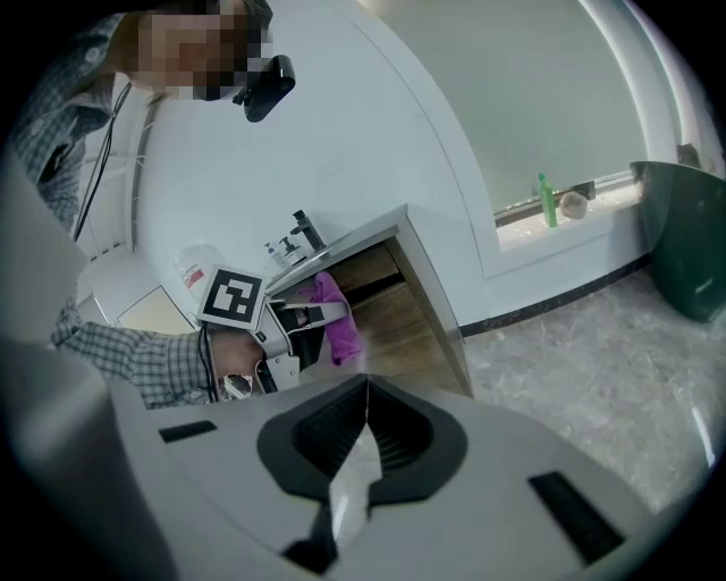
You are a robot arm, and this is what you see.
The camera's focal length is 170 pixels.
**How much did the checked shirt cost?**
I can't tell the shirt's price from a photo.

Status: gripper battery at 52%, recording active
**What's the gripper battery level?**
52%

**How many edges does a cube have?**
12 edges

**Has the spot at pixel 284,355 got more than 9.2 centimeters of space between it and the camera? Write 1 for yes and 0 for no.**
1

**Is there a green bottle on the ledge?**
Yes, a green bottle is standing on the ledge.

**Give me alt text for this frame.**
Fisheye view of a person in a checked shirt using a gripper device to hold a purple cloth by a cabinet.

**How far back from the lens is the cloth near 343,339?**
25.1 centimeters

